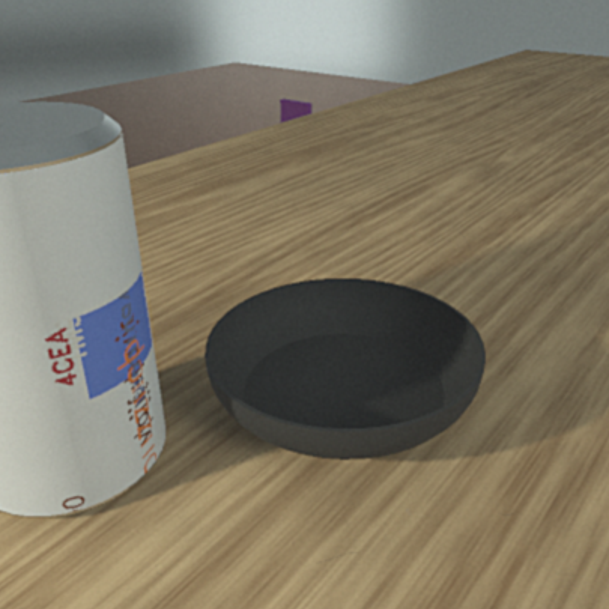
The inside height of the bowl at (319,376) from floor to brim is 2.2cm.
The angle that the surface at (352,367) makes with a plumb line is 90 deg.
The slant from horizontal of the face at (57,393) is 90 deg.
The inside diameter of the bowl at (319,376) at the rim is 10.4cm.
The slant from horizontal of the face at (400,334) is 41 deg.
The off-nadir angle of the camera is 61 deg.
